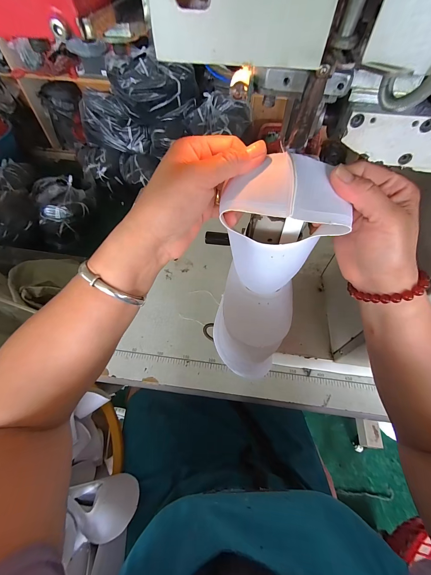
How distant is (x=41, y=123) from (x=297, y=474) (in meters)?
2.748

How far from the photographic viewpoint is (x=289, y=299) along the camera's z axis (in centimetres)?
31.3

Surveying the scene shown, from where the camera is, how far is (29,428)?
7.86 inches

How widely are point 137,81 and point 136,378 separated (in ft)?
5.404

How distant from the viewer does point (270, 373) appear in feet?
1.467

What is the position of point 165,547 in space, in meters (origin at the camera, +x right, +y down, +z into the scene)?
(-0.041, 0.213, 0.201)

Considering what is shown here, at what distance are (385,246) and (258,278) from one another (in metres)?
0.110

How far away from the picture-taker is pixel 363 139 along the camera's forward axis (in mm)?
168

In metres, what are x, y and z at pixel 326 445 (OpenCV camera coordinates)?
(0.475, 0.677, 1.050)

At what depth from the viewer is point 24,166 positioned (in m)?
1.648

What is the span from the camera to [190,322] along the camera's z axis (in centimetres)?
49.7

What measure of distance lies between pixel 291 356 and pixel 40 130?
2.744 metres

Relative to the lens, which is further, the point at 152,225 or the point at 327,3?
the point at 152,225

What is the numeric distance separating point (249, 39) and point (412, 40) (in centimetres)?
6.3

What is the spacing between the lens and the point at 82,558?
0.386 meters

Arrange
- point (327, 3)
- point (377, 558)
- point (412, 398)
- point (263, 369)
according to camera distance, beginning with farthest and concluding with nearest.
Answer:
point (263, 369) > point (412, 398) > point (377, 558) > point (327, 3)

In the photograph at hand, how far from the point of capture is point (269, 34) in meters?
0.099

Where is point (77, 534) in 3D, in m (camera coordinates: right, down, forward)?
(-0.236, 0.423, 0.419)

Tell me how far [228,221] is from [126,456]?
550mm

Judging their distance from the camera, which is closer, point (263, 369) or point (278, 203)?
point (278, 203)

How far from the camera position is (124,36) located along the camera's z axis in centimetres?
11.6

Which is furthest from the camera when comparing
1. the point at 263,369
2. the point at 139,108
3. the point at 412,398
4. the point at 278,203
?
the point at 139,108
